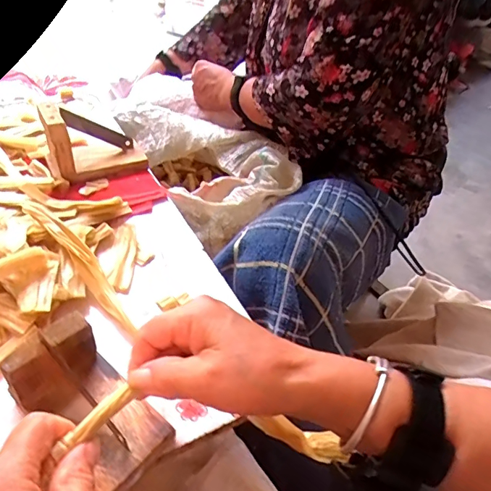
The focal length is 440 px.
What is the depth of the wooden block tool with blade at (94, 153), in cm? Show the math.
Endpoints: (38, 116), (147, 165)
True size ≈ 14.1 cm
Size in the image = sqrt((147 - 38)^2 + (165 - 116)^2) = 120 px
Depth = focal length * true size / size in the image = 440 * 14.1 / 120 = 51.7 cm
